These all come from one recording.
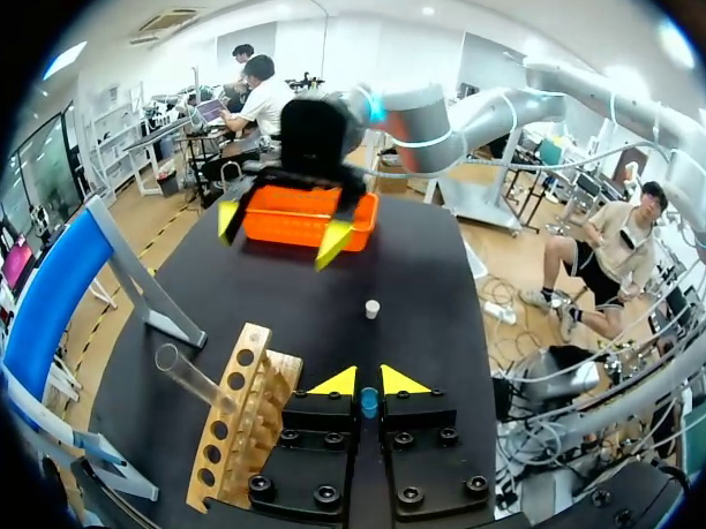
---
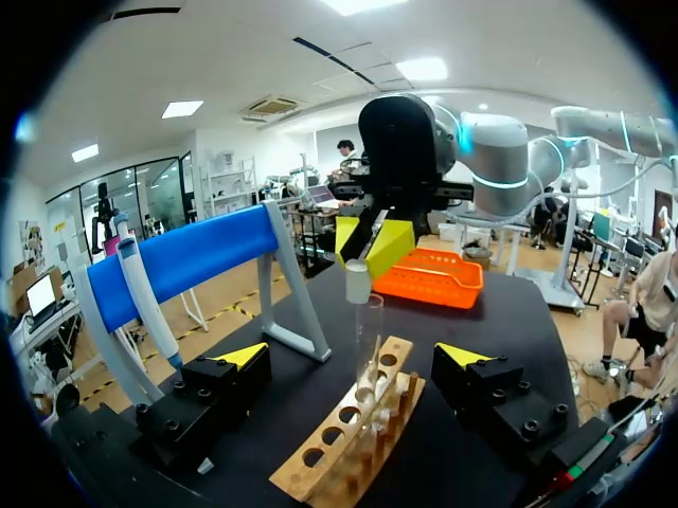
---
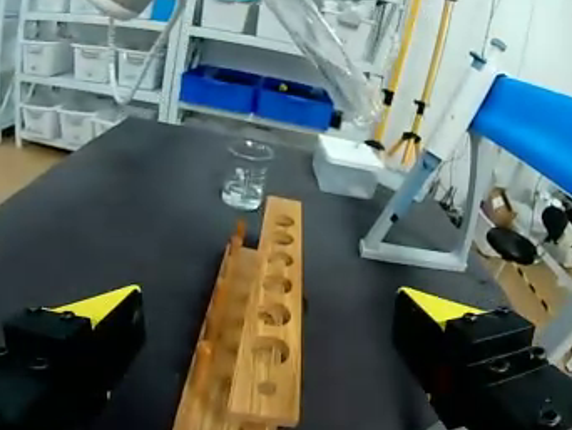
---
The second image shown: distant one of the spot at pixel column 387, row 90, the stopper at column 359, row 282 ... the spot at pixel column 387, row 90
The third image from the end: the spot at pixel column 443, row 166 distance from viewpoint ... 35.8 centimeters
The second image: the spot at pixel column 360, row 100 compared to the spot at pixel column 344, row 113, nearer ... the spot at pixel column 360, row 100
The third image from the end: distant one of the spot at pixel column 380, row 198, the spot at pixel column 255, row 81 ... the spot at pixel column 255, row 81
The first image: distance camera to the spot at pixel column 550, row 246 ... 118.7 centimeters
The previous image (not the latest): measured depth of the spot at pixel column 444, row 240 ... 341.8 centimeters
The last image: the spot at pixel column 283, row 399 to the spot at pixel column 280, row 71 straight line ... 237.6 centimeters
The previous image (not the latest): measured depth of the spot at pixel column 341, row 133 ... 533.3 centimeters
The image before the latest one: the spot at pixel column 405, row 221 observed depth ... 16.0 centimeters
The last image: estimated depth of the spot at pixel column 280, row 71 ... 228.0 centimeters
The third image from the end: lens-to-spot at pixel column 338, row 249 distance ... 20.5 centimeters
